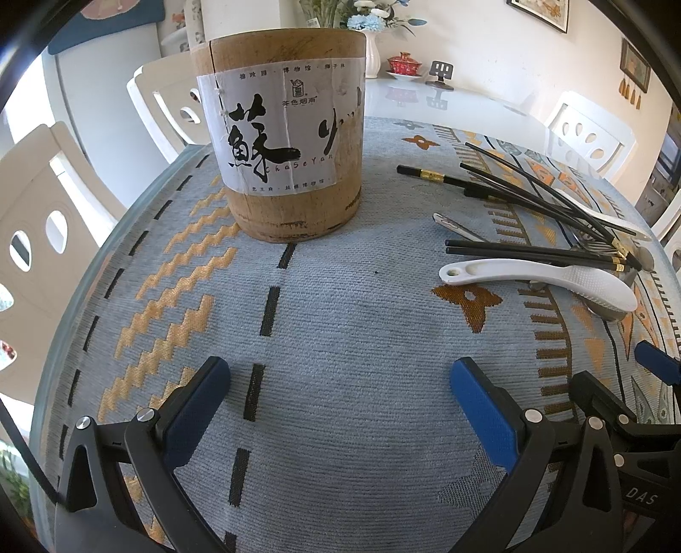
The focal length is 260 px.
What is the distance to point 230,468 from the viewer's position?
78mm

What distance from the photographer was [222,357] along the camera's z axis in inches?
4.16

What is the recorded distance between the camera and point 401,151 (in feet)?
0.750

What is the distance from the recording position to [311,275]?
132mm

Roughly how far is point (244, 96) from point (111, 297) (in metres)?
0.145

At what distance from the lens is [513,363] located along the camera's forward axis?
0.099 m

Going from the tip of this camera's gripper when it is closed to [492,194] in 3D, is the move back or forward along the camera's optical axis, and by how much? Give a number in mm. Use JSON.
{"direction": "forward", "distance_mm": 42}

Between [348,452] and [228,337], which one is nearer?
[348,452]

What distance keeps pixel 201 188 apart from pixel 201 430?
197mm

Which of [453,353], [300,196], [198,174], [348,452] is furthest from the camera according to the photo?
[198,174]

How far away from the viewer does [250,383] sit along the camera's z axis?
9.9 centimetres

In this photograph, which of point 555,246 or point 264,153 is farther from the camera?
point 555,246

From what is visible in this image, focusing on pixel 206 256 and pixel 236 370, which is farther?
pixel 206 256

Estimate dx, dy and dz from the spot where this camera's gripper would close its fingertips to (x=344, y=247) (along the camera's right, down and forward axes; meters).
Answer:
(0.005, -0.055, 0.013)

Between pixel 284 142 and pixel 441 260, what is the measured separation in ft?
0.331

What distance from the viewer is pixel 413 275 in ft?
0.427

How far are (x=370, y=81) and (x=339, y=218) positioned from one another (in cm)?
69.4

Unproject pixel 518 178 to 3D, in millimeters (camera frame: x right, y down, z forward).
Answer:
(189, -111, 206)

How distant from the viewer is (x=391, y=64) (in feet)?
1.902

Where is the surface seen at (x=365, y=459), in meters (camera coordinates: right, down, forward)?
(0.011, 0.065, 0.081)

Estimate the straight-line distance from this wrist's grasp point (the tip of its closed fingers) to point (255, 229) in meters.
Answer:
0.083

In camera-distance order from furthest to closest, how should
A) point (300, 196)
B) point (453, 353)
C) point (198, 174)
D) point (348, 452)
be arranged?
point (198, 174)
point (300, 196)
point (453, 353)
point (348, 452)

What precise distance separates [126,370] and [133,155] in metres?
0.768

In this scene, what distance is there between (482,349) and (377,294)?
5.7cm

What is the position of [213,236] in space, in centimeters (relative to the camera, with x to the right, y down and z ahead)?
(-7.9, -3.1, 15.4)

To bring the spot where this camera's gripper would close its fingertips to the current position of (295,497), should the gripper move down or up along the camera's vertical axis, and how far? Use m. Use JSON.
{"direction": "down", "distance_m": 0.044}

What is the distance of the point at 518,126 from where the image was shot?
1.333ft
